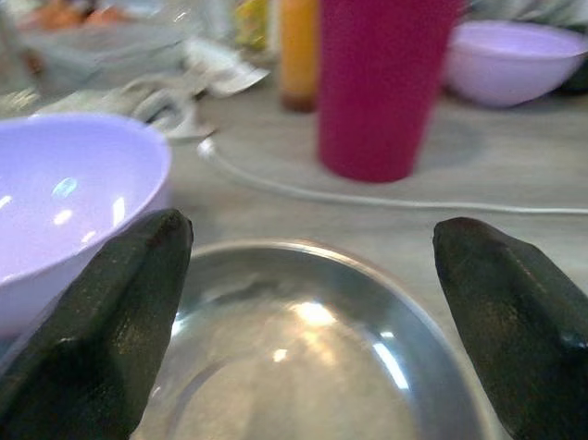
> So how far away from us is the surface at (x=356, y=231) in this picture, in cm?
About 24.0 cm.
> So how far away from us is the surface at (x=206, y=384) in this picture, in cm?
About 15.8 cm.
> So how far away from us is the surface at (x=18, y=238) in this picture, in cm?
About 20.0 cm.
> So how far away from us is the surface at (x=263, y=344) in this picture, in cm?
About 17.2 cm.
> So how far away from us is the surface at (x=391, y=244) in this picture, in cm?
About 22.9 cm.
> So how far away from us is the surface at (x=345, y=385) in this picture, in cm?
About 15.6 cm.
